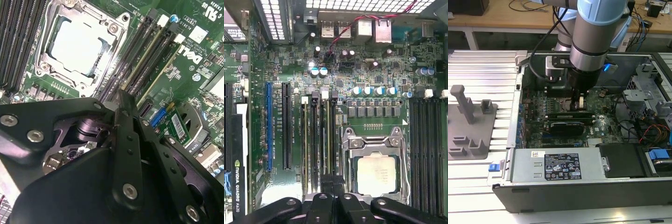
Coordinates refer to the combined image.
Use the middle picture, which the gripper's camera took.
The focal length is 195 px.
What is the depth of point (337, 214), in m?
0.114
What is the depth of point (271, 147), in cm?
20.5
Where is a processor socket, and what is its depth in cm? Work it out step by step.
Position in the image: (376, 173)
Edge pixels: (343, 166), (406, 164)
Apparent size = √((406 - 343)² + (166 - 164)²) = 63 px
True size ≈ 7.2 cm
Depth = focal length × true size / apparent size = 195 × 7.2 / 63 = 22.3 cm
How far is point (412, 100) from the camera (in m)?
0.218
